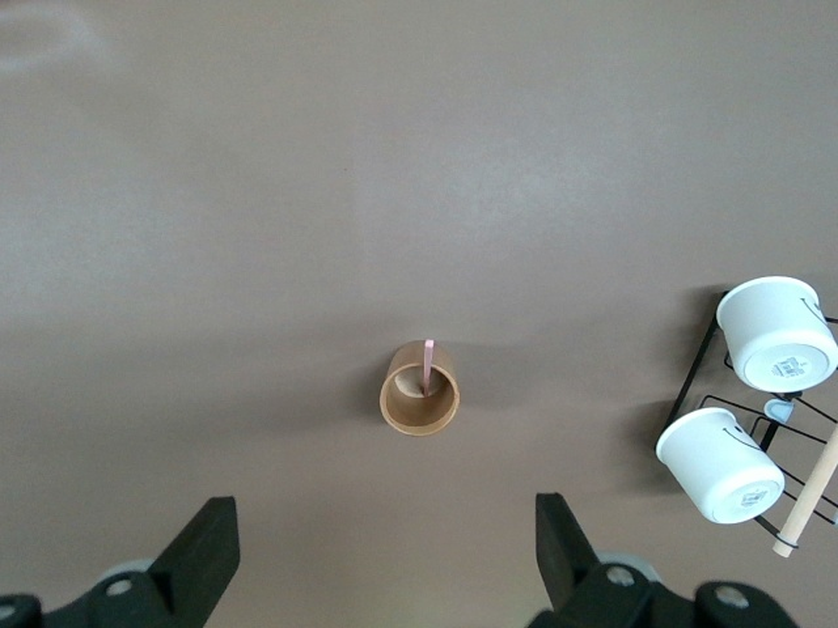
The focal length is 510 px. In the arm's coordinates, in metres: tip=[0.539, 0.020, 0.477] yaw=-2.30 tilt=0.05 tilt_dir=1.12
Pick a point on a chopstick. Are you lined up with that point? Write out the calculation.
Chopstick: at (428, 363)
Going straight down, the gripper lands at: (429, 313)
Error right in the image ≈ 0.002 m
Error up in the image ≈ -0.036 m
Image right, in the arm's axes = (cos(yaw), sin(yaw)) = (cos(-2.30), sin(-2.30)) = (-0.666, -0.746)
Image up, in the arm's axes = (-sin(yaw), cos(yaw)) = (0.746, -0.666)
Move = error right * image right + error up * image up = 0.002 * (-0.666, -0.746) + (-0.036) * (0.746, -0.666) = (-0.028, 0.022) m
New position = tip + move = (0.539, 0.020) + (-0.028, 0.022) = (0.511, 0.042) m
Distance to move = sqrt((-0.028)^2 + 0.022^2) = 0.036 m
Lined up (within 0.02 m)? 0.036 >= 0.02, so no
